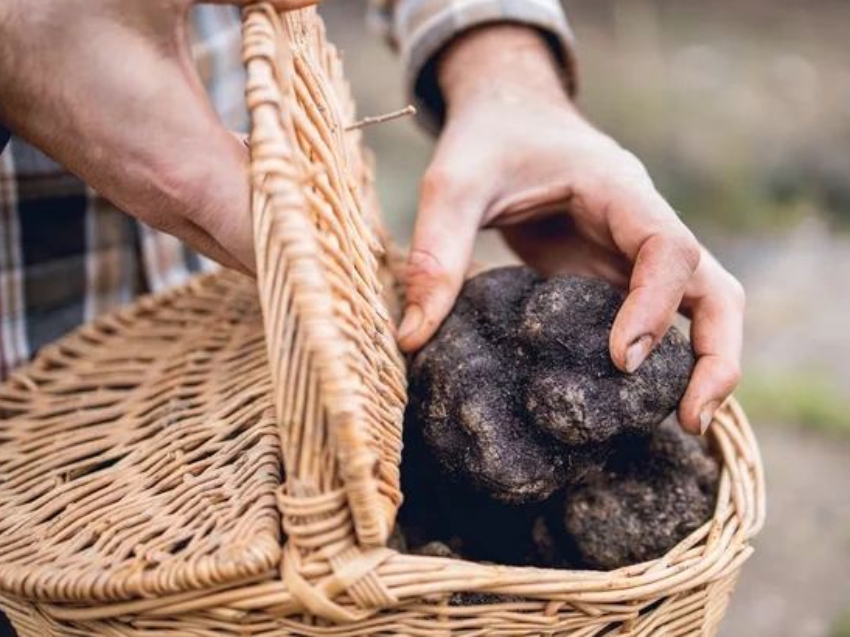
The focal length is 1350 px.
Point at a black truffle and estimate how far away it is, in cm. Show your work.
Pixel: (535, 382)
Edge pixels: (414, 404), (690, 355)
Size in the image = sqrt((690 - 414)**2 + (404 - 355)**2) = 280 px
True size ~ 9.0 cm
Distance = focal length * true size / size in the image = 1350 * 9.0 / 280 = 43.4 cm
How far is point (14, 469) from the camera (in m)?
0.435
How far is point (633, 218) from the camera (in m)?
0.455
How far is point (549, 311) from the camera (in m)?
0.440
